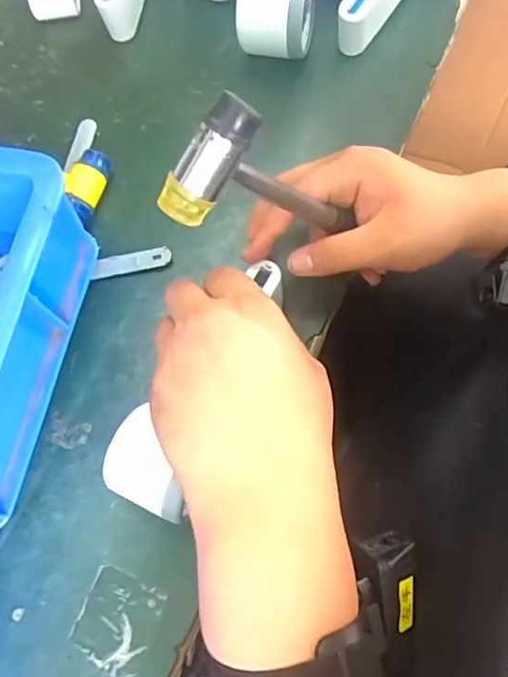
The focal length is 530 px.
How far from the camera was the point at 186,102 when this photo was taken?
1.443 feet

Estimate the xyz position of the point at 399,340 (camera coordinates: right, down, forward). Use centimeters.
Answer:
(12.2, 0.2, 43.5)

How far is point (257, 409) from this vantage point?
23.9cm

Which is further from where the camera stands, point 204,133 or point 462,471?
point 462,471

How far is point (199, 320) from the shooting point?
0.857 ft

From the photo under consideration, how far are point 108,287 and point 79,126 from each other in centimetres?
15.0

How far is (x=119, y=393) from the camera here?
0.369 m

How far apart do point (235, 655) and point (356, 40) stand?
44.0cm

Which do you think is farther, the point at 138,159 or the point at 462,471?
the point at 138,159

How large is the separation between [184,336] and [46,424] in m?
0.163

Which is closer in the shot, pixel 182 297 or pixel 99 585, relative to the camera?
pixel 182 297

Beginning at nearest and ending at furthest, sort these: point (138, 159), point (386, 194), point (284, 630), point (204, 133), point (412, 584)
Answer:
point (284, 630), point (204, 133), point (412, 584), point (386, 194), point (138, 159)

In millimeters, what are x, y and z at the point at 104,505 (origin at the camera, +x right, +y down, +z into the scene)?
(-96, 107, 346)

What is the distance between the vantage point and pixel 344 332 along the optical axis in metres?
0.440

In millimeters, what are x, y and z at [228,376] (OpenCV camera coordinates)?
(-11, 18, 245)

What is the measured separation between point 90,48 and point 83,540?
416 mm

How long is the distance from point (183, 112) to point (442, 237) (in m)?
0.247

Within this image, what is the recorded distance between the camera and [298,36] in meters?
0.419

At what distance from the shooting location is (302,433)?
0.785 feet

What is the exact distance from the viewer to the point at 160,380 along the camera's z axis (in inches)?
10.63

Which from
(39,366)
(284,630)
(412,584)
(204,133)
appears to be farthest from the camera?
(39,366)

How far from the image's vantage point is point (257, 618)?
0.213 m

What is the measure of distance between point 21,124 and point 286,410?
36.6 centimetres
